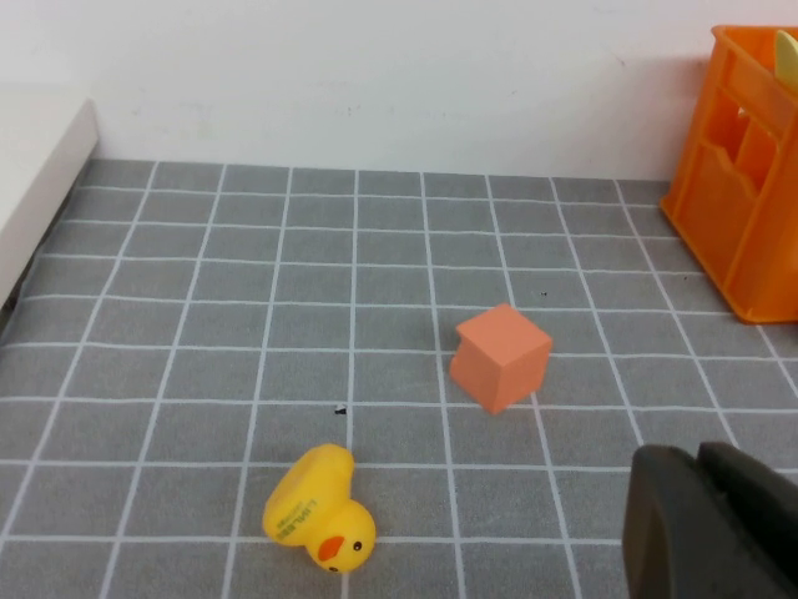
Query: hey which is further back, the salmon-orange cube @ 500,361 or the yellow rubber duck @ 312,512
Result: The salmon-orange cube.
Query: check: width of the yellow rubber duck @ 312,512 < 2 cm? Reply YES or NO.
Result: NO.
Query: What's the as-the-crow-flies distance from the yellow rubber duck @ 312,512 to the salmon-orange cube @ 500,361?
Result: 5 in.
